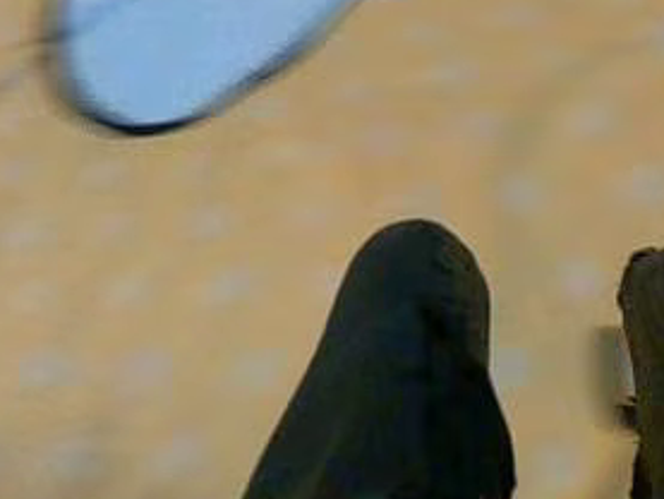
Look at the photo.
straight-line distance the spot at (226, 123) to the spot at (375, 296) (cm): 22
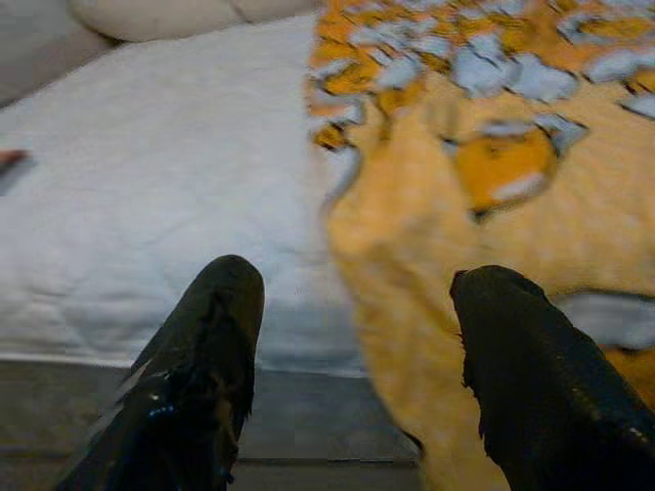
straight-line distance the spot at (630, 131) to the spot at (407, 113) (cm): 23
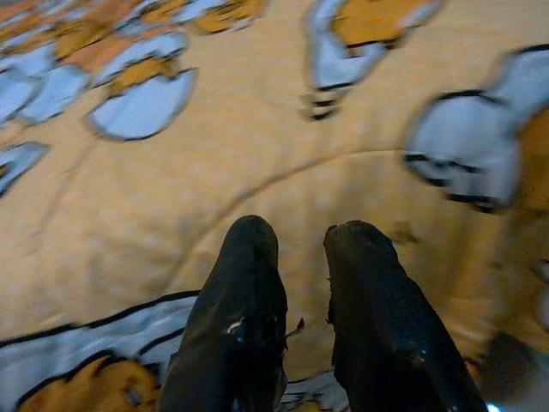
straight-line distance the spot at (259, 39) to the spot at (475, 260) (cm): 34
